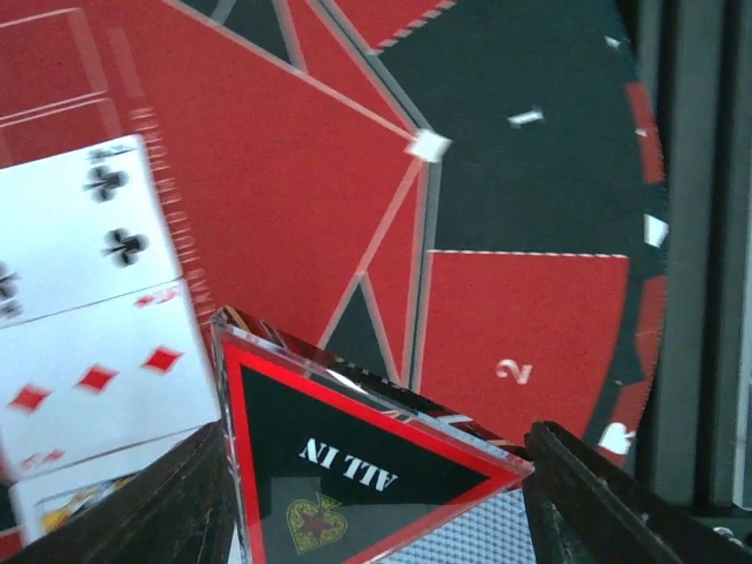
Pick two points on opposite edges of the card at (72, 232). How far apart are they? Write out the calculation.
Physical size ≈ 6.0 cm
Opposite edges: (53, 157), (91, 302)
Apparent size = √((91 - 53)² + (302 - 157)²) = 150 px
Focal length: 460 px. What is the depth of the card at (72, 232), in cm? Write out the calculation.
Distance = focal length × physical size / apparent size = 460 × 6.0 / 150 = 18.4 cm
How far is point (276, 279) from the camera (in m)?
0.192
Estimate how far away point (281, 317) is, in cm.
19.3
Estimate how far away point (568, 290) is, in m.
0.202
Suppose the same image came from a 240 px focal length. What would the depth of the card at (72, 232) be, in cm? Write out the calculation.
Distance = focal length × physical size / apparent size = 240 × 6.0 / 150 = 9.6 cm
